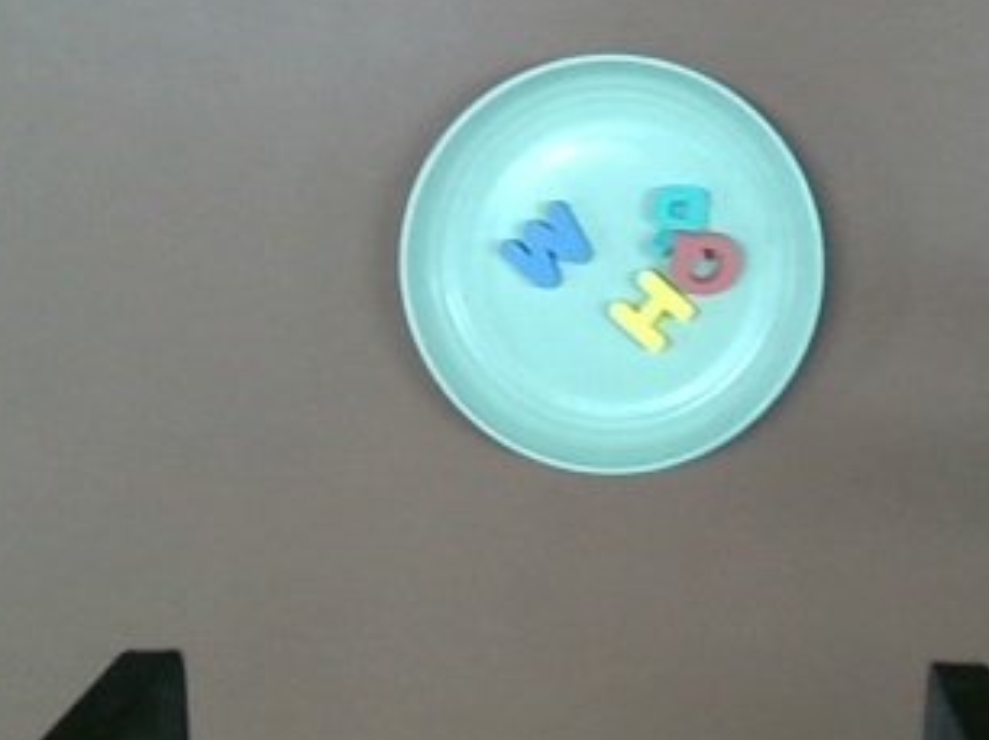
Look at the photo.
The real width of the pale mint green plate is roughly 0.200 m.
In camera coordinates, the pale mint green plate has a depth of 0.607 m.
